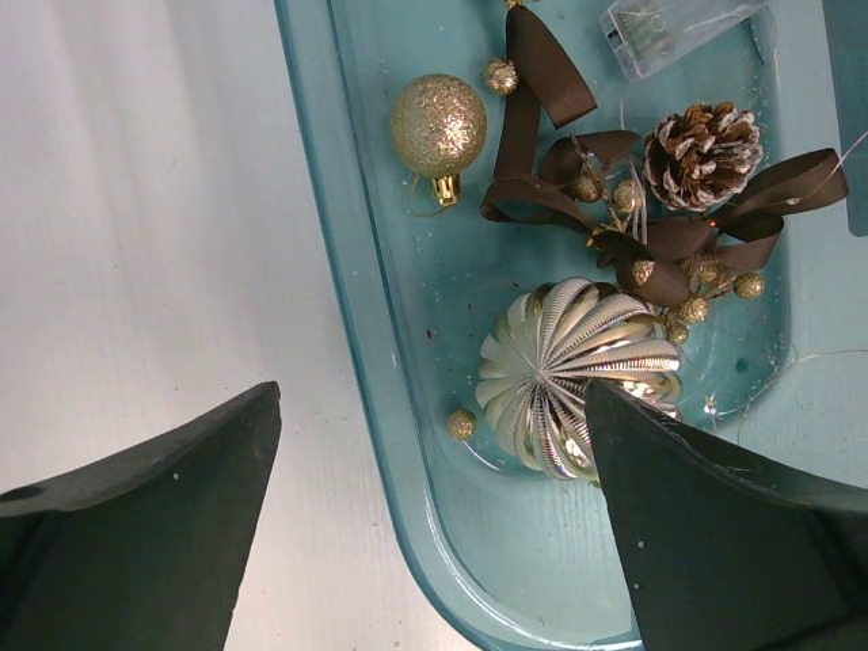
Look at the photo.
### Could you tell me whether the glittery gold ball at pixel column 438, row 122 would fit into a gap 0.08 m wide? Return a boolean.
true

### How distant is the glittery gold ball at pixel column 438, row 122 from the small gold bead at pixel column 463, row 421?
0.122 m

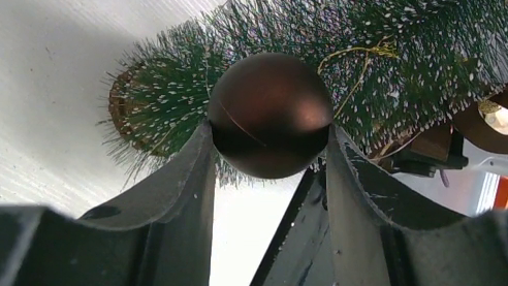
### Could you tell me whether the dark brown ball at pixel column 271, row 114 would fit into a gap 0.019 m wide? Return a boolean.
false

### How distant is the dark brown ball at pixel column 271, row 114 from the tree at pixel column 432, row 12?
0.099 m

